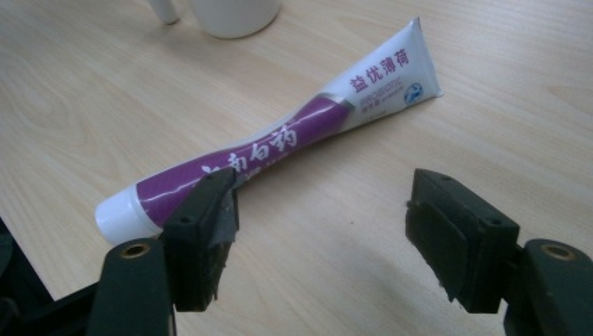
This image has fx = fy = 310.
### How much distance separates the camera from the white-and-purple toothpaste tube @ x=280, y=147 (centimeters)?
15 cm.

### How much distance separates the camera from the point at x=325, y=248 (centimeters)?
15 cm.

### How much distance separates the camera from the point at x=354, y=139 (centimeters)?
18 cm.

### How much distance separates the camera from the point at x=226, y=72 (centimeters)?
22 cm.

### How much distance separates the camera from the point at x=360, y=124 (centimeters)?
17 cm.

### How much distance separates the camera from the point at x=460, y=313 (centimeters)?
13 cm.

